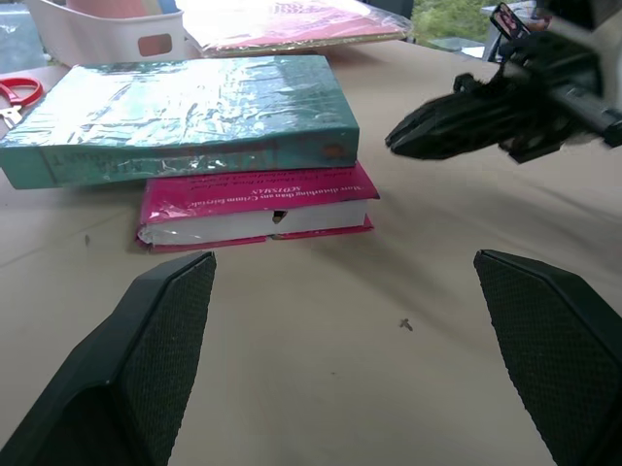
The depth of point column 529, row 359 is 3 inches.
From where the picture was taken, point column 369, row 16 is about 23 inches away.
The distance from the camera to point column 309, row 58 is 14 inches.
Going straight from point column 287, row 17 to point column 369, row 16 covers 5 inches.
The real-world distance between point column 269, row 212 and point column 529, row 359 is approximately 7 inches.
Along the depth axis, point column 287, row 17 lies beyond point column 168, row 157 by 12 inches.
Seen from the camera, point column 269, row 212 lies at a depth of 9 inches.
